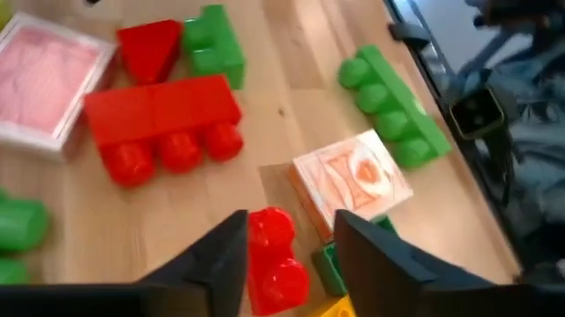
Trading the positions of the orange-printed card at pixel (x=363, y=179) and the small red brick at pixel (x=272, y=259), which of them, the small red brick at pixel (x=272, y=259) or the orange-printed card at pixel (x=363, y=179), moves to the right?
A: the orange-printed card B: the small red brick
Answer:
B
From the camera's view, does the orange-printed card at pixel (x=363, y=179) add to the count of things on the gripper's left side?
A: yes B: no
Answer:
B
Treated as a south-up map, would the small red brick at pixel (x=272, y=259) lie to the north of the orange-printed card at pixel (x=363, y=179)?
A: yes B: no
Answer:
A
